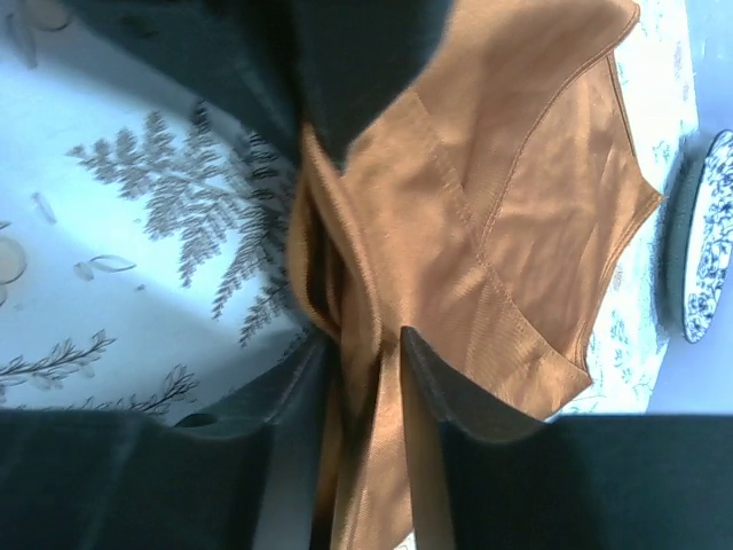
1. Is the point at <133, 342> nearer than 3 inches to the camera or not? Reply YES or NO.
NO
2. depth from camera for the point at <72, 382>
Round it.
4 inches
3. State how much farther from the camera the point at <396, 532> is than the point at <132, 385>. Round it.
3 inches
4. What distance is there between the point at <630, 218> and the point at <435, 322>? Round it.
9 inches
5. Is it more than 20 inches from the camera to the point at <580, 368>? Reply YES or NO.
NO
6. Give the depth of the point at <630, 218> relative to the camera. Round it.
13 inches
